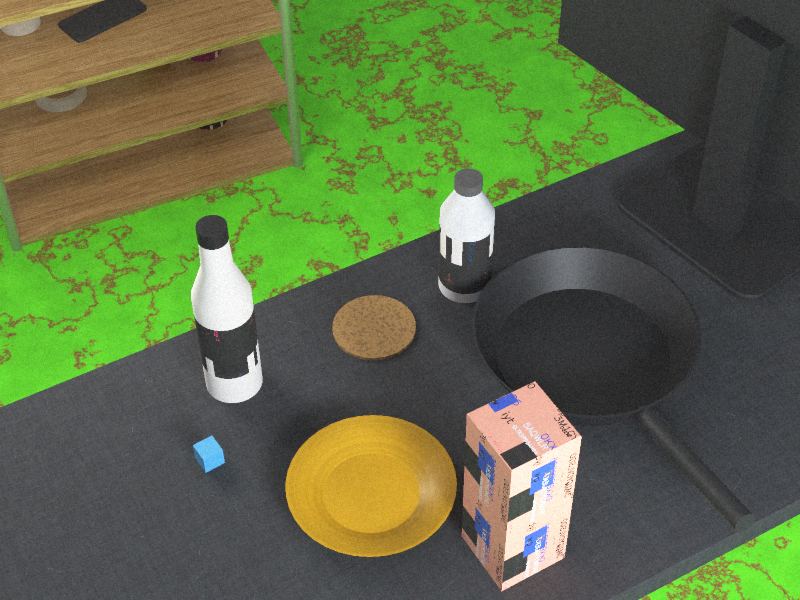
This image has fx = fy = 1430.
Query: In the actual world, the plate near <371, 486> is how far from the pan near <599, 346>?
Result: approx 30 cm
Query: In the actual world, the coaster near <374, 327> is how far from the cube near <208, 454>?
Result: approx 25 cm
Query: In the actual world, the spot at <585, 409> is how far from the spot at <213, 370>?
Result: approx 39 cm
